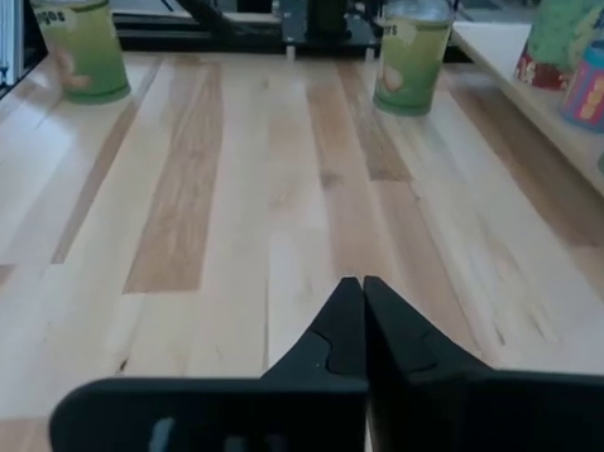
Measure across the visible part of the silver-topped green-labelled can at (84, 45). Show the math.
Actual size ≈ 6.6 cm
Edges: (49, 55), (116, 38)
Size in pixels = sqrt((116 - 49)^2 + (55 - 38)^2) = 69 px
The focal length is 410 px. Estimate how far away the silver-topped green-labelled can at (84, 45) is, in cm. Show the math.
Distance from the camera = focal length * actual size / size in pixels = 410 * 6.6 / 69 = 39.2 cm
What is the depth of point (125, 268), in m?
0.27
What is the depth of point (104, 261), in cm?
27.3
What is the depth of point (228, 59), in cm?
54.3
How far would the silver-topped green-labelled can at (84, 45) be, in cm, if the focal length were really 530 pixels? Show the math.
Distance from the camera = focal length * actual size / size in pixels = 530 * 6.6 / 69 = 50.7 cm
